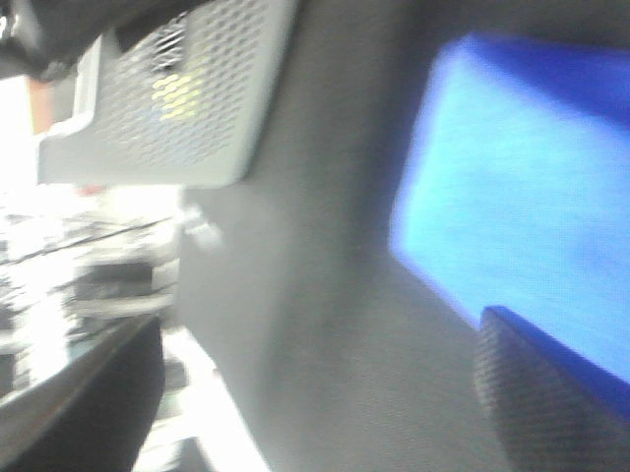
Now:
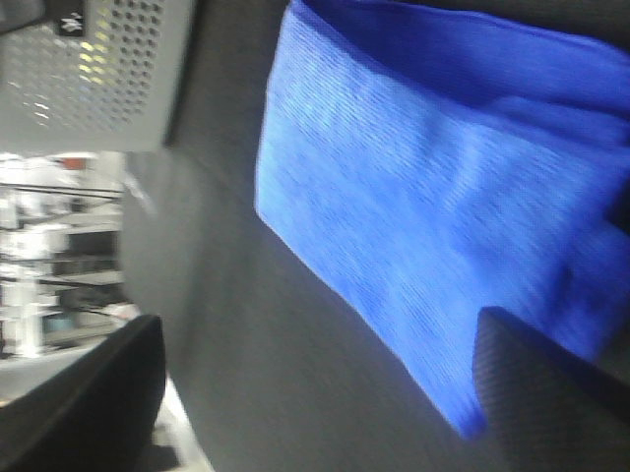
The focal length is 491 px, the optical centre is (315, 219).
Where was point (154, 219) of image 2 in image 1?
[221, 254]
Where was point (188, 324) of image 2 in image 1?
[265, 366]
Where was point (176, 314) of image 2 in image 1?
[249, 354]
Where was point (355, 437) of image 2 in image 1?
out of view
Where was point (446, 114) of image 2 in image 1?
out of view
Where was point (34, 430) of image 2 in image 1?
on the gripper
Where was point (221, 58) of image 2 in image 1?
[320, 94]
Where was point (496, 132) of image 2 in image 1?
out of view
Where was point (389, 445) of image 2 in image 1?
out of view
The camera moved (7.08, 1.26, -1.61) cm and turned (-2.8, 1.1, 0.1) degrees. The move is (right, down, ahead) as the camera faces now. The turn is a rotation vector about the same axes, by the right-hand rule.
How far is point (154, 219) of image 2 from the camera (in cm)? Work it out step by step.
Match in image 1: (221, 254)
Lens distortion: small
Without the rotation = (221, 254) rotated by (2.8, -1.1, -0.1) degrees = (211, 230)
Shift in x = 211 - 154 = 57 px
Pixels from centre = 211 - 315 = -104 px
Depth = (focal length * move right - pixels from centre * move ahead) / shift = (491 * 7.08 - (-104) * (-1.61)) / 57 = (3476.28 - 167.44) / 57 = 3308.84 / 57 = 58.0 cm
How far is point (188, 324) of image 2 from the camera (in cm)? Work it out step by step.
Match in image 1: (265, 366)
Lens distortion: small
Without the rotation = (265, 366) rotated by (2.8, -1.1, -0.1) degrees = (256, 341)
Shift in x = 256 - 188 = 68 px
Pixels from centre = 256 - 315 = -59 px
Depth = (focal length * move right - pixels from centre * move ahead) / shift = (491 * 7.08 - (-59) * (-1.61)) / 68 = (3476.28 - 94.99) / 68 = 3381.29 / 68 = 49.7 cm
